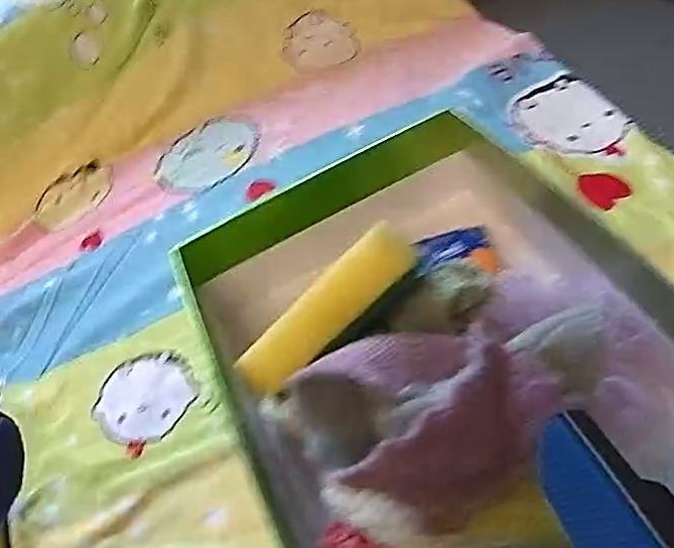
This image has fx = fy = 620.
Which is the more distant of the spot at pixel 100,131 and the spot at pixel 232,482?
Answer: The spot at pixel 100,131
Straight-line distance, the spot at pixel 99,457 to the spot at pixel 111,173? I need it in cm.
Answer: 30.9 cm
Compared with the spot at pixel 99,457, is the spot at pixel 186,101 farther from the camera? (Y/N)
Answer: Y
Estimate depth: the spot at pixel 111,173. I need it in cm.
Answer: 56.9 cm
In this picture, how far from the camera is the spot at pixel 326,441? I need it in cm.
Answer: 21.6 cm
Please tell me the depth of the spot at pixel 54,92 as seen from the camera. I need it in cm.
Answer: 57.4 cm
